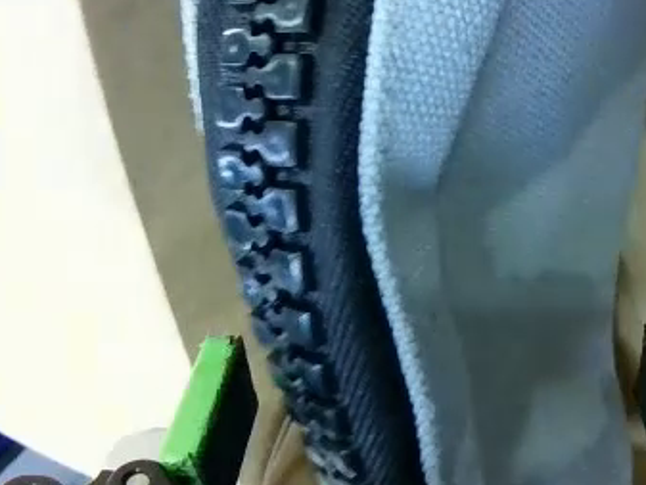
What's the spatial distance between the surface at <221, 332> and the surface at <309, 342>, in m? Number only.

0.098

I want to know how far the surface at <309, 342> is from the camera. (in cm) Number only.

9.2

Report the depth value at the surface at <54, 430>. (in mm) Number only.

245

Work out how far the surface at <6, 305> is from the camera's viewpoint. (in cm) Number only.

19.9

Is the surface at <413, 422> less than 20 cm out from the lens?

yes

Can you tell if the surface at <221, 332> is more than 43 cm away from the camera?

no

